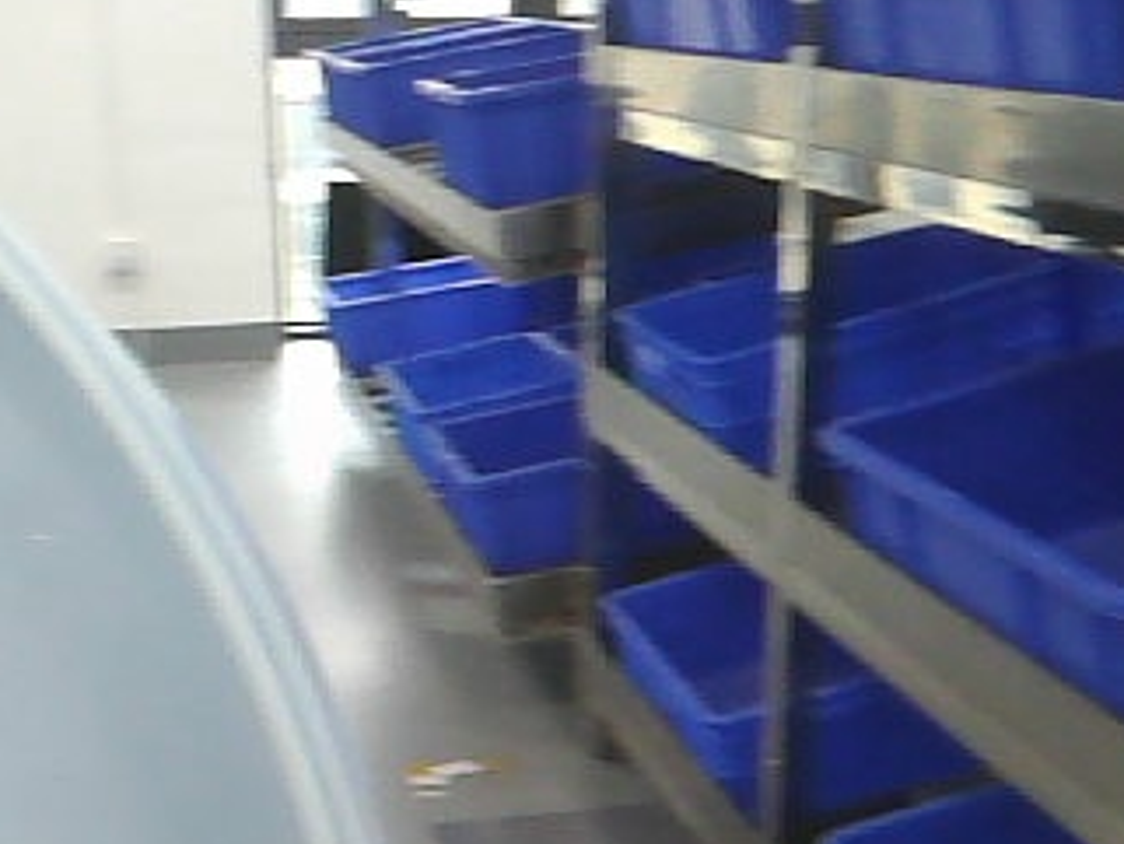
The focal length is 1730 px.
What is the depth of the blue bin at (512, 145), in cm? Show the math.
Real size ≈ 18.6 cm
Edges: (503, 73), (520, 205)
Size in pixels = √((520 - 503)² + (205 - 73)²) = 133 px
Distance from the camera = focal length × real size / size in pixels = 1730 × 18.6 / 133 = 241.9 cm
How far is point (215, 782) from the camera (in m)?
0.13
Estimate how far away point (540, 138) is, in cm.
248.4
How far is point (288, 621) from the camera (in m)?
0.12
